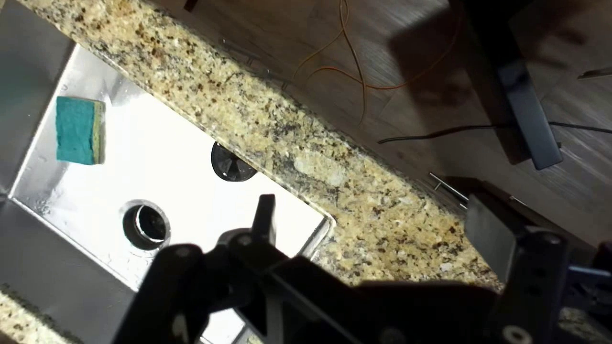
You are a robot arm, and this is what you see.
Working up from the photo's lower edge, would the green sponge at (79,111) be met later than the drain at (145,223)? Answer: yes
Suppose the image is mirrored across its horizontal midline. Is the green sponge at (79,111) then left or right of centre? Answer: left
